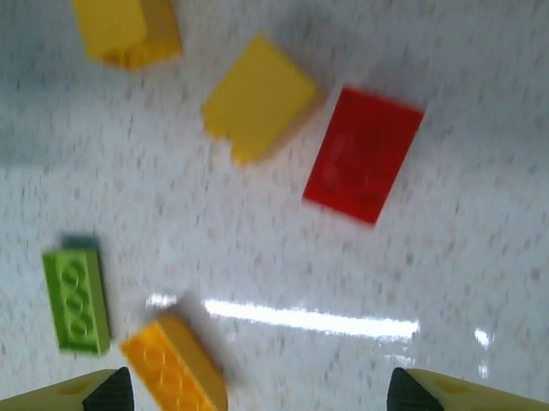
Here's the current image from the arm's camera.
the yellow brick at pixel 258,97 offset from fingertips ... 0.0 centimeters to the left, then 5.6 centimeters up, then 9.1 centimeters forward
the red brick at pixel 362,152 depth along approach from the jaw tips ... 8.4 centimeters
tool-frame planar gripper move to the red brick at pixel 362,152 ... 4.1 centimeters to the right, then 3.7 centimeters up
